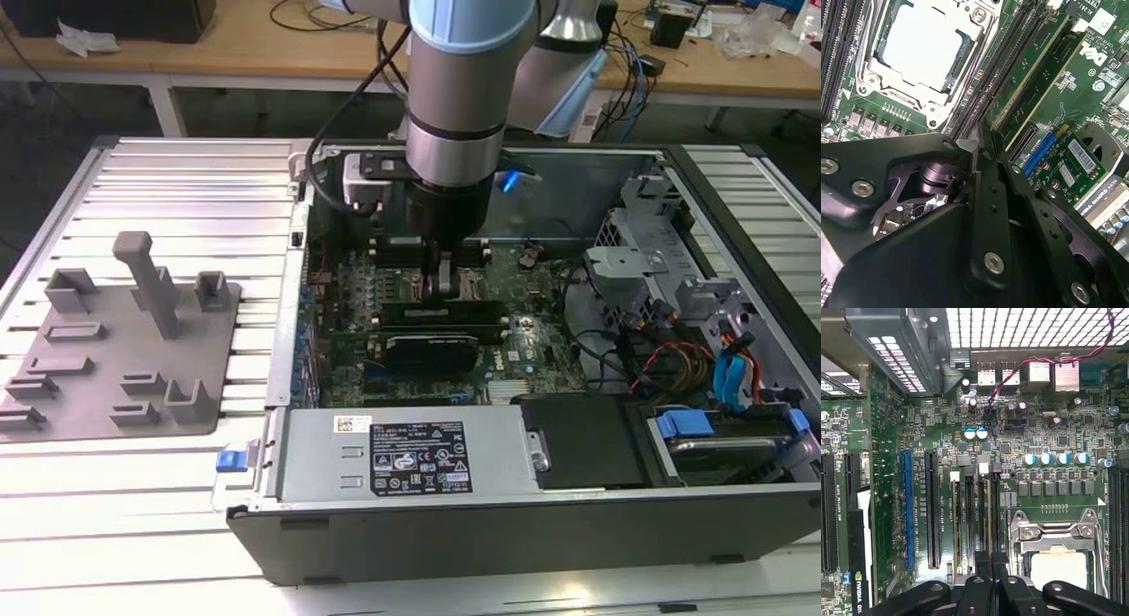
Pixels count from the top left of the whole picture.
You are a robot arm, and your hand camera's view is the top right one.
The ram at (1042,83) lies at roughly 162 millimetres from the camera.
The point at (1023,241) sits 89 millimetres from the camera.
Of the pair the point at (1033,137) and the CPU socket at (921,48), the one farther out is the point at (1033,137).
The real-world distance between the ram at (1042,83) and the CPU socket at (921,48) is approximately 81 millimetres.
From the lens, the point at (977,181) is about 100 millimetres away.
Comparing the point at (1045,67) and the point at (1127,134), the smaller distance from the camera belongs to the point at (1045,67).
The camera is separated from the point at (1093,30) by 164 millimetres.
